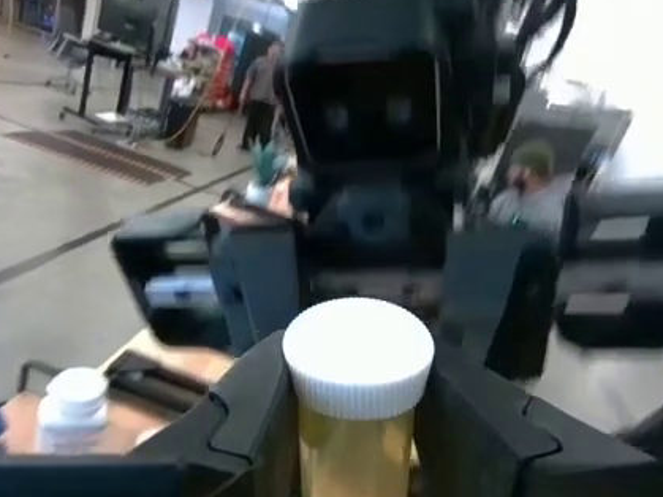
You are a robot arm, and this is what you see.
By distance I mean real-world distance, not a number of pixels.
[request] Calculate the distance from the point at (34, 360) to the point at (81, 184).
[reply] 2.28 meters
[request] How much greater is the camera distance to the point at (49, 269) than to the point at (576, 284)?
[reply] 2.49 meters
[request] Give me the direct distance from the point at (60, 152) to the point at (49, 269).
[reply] 2.18 meters
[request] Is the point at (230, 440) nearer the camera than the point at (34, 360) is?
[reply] Yep
